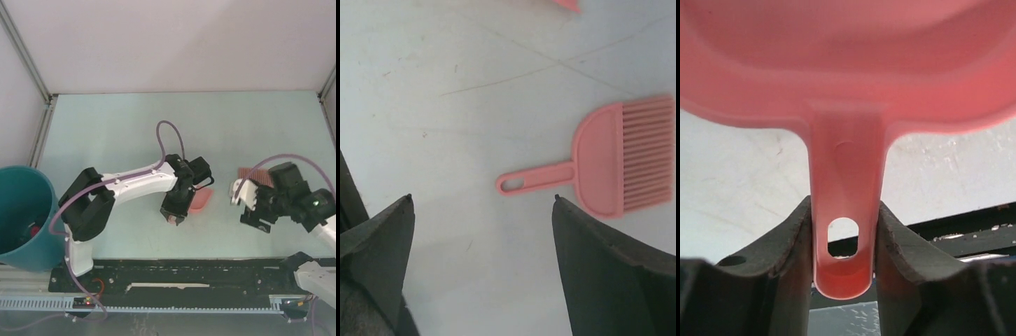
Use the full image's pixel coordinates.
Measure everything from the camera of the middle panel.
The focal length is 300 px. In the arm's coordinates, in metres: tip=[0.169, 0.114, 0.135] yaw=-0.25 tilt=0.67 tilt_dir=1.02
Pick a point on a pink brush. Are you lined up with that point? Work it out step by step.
Pink brush: pixel (615, 157)
Spot straight below the gripper: (452, 149)
Error right in the image ≈ 0.168 m
Error up in the image ≈ -0.014 m
Image right, in the arm's axes = (cos(yaw), sin(yaw)) = (cos(-0.25), sin(-0.25)) = (0.969, -0.247)
Image up, in the arm's axes = (-sin(yaw), cos(yaw)) = (0.247, 0.969)
Move = error right × image right + error up × image up = 0.168 × (0.969, -0.247) + (-0.014) × (0.247, 0.969) = (0.159, -0.055) m
Goal = tip + move = (0.169, 0.114) + (0.159, -0.055) = (0.328, 0.059) m
Length of the move = √(0.159² + (-0.055)²) = 0.168 m
Lined up (within 0.02 m)? 0.168 ≥ 0.02, so no
